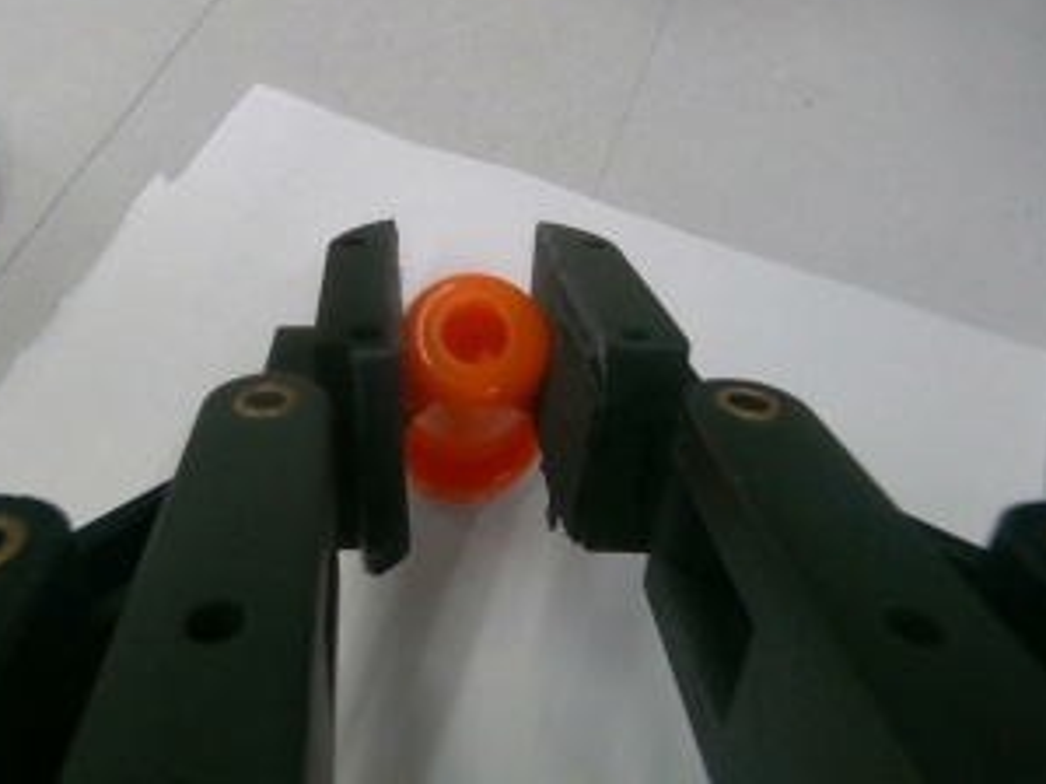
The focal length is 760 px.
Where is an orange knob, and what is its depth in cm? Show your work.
Location: (477, 323)
Edge pixels: (475, 274), (475, 502)
Size in pixels = 502 - 274 = 228 px
Actual size: about 3.3 cm
Distance = focal length * actual size / size in pixels = 760 * 3.3 / 228 = 11.0 cm
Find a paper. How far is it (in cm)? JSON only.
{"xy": [509, 687], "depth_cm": 10.2}
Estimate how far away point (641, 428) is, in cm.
8.1
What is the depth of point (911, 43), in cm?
15.8
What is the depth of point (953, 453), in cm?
11.7
